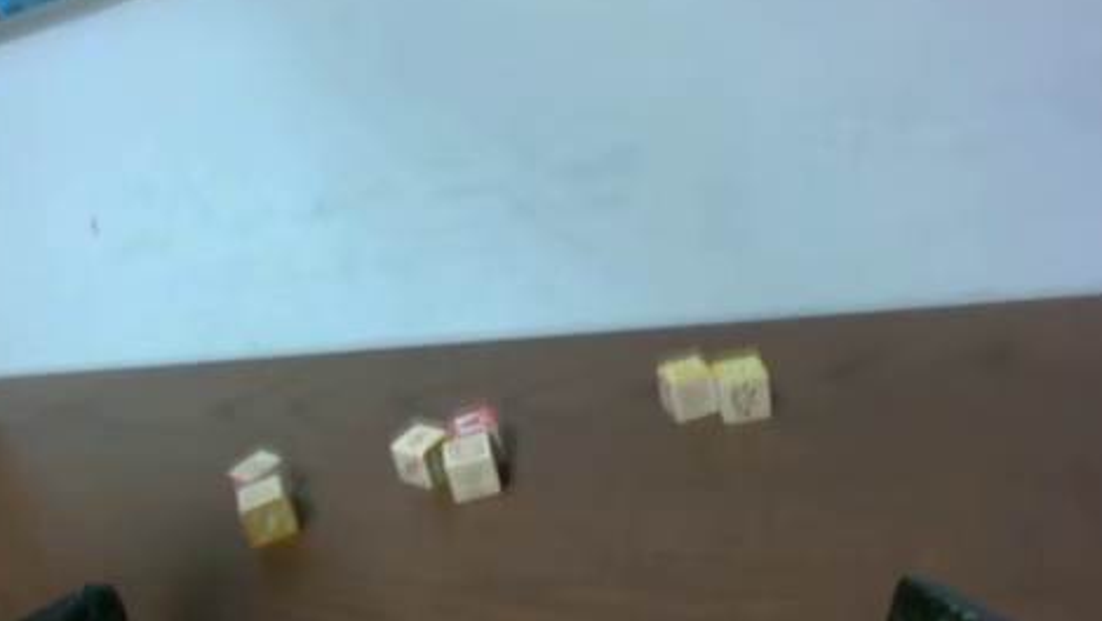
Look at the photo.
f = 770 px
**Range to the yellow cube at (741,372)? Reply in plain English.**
The camera's distance to the yellow cube at (741,372) comes out to 487 millimeters.

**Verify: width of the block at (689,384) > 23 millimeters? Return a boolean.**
true

